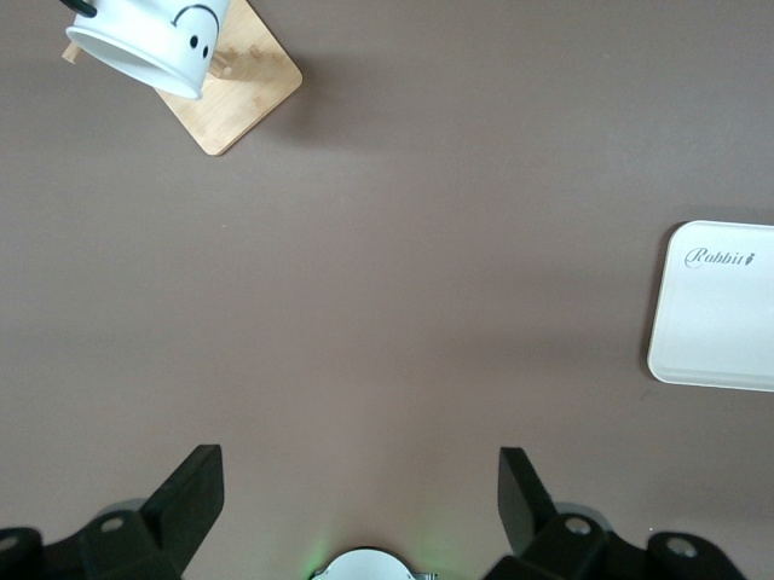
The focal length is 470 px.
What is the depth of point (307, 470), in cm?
69.5
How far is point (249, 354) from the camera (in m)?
0.67
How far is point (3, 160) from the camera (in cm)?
62.8
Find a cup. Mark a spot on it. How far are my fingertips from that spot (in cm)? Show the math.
Where the fingertips would meet: pixel (361, 471), depth ≈ 16.4 cm
Cup: pixel (160, 42), depth ≈ 32.4 cm
Ahead = object depth − fingertip depth = 32.4 − 16.4 = 16.0 cm
Right of the fingertips ≈ -15.1 cm
Down from the fingertips ≈ -23.8 cm
Distance = √(ahead² + right² + down²) = √(16.0² + (-15.1)² + (-23.8)²) = 32.4 cm
